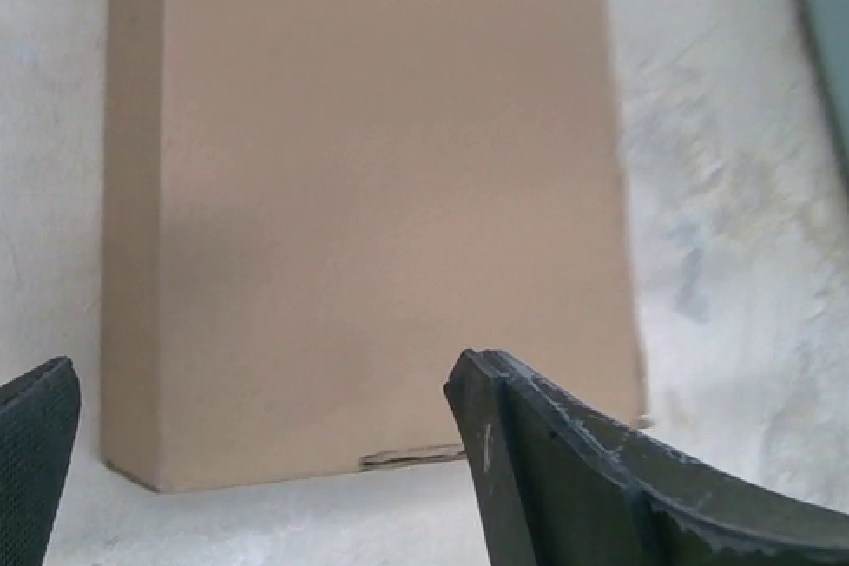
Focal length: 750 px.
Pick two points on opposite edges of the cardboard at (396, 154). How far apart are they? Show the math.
Actual size ≈ 19.1 cm
Edge pixels: (106, 154), (617, 154)
Size in pixels = 617 − 106 = 511 px
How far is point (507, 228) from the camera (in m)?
0.258
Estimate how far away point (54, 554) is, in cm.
22.9
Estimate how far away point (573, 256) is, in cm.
27.2
